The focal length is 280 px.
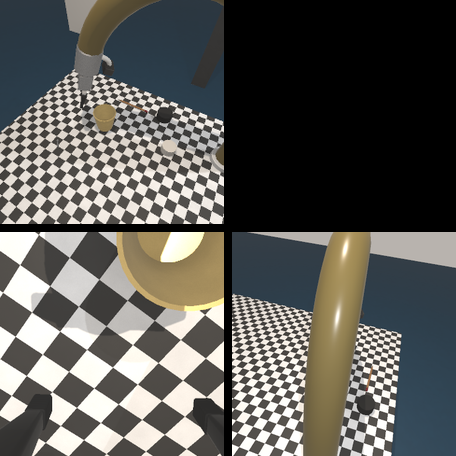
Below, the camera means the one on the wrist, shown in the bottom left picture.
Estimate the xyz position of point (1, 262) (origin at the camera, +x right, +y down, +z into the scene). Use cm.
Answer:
(-9.2, -6.7, 21.9)

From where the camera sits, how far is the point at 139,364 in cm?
25.8

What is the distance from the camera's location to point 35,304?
0.771 feet

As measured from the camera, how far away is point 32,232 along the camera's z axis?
0.683ft

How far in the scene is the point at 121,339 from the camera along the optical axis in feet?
0.813

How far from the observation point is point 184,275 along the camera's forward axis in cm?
18.9

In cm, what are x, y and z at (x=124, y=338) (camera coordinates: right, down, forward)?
(1.1, -0.5, 24.7)

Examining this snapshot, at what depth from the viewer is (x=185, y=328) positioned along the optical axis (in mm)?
242

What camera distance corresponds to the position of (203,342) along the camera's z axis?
0.247 meters

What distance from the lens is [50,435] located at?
30.0 centimetres

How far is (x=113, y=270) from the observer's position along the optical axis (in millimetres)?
220
